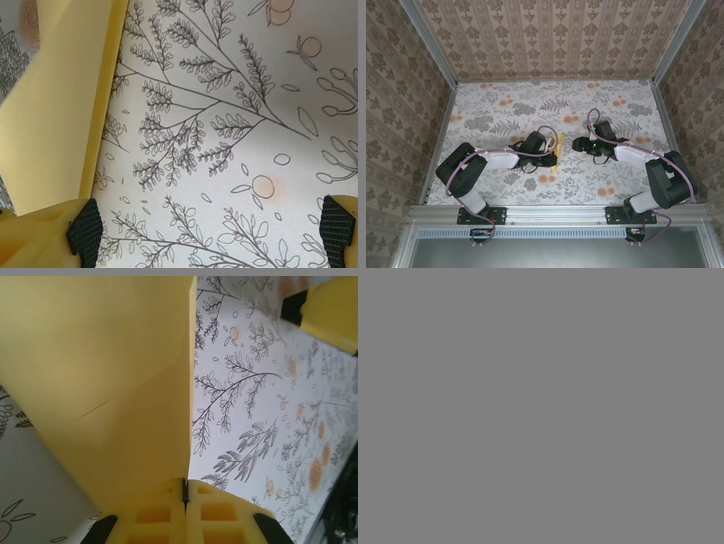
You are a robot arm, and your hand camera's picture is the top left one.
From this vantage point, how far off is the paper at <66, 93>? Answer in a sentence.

Its depth is about 16.0 cm.

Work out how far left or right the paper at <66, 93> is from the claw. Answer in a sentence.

That's 6.8 cm left.

